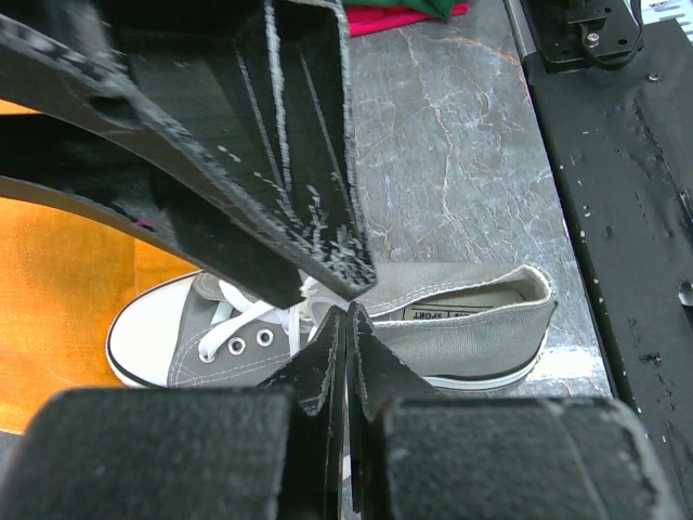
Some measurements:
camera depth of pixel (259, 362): 221 millimetres.
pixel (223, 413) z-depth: 33 millimetres.
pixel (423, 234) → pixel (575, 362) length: 118 millimetres.
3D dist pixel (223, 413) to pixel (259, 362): 196 millimetres.
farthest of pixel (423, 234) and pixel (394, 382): Pixel (423, 234).
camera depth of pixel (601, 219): 263 millimetres.
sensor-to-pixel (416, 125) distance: 333 millimetres.
